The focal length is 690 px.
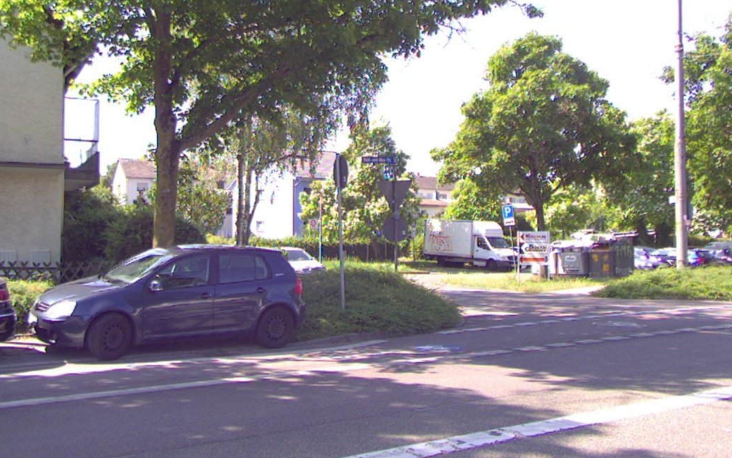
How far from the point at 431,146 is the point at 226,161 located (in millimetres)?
10261

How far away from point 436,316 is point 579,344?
12.0ft

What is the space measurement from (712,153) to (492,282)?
791 cm

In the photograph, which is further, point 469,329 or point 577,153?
point 577,153

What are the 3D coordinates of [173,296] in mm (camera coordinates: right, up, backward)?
(-2703, -914, -9445)

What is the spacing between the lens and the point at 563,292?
2169cm

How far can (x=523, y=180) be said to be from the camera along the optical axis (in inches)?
1237

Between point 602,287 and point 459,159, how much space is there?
7.74 metres

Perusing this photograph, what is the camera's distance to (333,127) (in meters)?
23.0

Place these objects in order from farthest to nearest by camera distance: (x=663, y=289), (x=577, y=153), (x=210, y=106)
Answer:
(x=577, y=153) → (x=663, y=289) → (x=210, y=106)

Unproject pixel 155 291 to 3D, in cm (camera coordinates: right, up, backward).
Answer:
(-291, -84, -928)

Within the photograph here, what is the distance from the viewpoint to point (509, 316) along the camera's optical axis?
14691 millimetres

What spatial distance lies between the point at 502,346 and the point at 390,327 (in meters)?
2.60

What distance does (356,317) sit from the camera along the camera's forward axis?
1204cm

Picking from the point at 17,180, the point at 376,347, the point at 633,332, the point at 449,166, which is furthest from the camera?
the point at 449,166

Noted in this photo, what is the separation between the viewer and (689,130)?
24.4 meters

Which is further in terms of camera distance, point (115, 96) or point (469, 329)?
point (115, 96)

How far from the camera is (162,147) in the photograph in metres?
12.6

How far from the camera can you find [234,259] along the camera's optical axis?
11.5 meters

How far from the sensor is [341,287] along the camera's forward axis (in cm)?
1361

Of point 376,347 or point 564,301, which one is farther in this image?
point 564,301

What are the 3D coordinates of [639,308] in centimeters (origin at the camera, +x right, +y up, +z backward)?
(579, -165, -1605)

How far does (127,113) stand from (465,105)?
1631 centimetres
